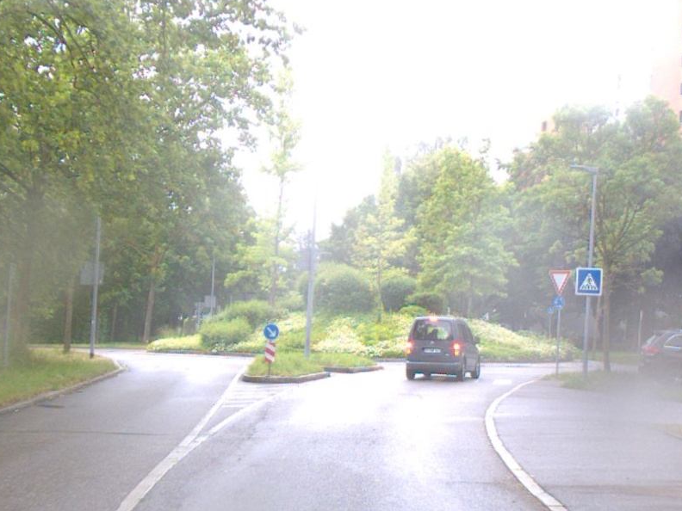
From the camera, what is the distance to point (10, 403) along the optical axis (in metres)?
24.2

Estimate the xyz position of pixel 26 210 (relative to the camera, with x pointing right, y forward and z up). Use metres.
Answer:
(-8.39, 37.15, 1.14)

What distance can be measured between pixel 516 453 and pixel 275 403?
39.4ft

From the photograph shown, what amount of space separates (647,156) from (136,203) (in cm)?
1790

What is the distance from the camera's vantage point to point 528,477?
1511 cm

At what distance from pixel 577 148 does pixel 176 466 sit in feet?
114

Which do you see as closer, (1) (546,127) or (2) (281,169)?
(1) (546,127)

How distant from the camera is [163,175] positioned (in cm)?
3469

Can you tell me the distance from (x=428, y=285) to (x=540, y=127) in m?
30.8

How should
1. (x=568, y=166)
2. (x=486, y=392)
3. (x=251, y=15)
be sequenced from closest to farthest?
(x=251, y=15) < (x=486, y=392) < (x=568, y=166)

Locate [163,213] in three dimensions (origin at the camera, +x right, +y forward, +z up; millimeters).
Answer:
(-4474, 35007, 996)

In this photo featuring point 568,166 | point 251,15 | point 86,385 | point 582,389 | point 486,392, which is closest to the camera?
point 251,15

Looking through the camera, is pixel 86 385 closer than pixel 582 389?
Yes

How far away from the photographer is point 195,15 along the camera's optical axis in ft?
69.6

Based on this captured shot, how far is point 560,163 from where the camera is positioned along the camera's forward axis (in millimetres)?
48629

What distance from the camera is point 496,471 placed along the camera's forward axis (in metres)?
15.9

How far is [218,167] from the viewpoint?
124 feet

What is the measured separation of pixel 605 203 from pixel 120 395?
21846 mm

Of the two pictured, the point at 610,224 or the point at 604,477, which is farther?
the point at 610,224

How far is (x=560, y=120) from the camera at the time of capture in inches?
1898

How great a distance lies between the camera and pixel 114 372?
38.1 meters

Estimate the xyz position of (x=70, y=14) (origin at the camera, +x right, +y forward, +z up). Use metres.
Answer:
(-4.57, 23.69, 3.88)

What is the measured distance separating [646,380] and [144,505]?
2931 centimetres
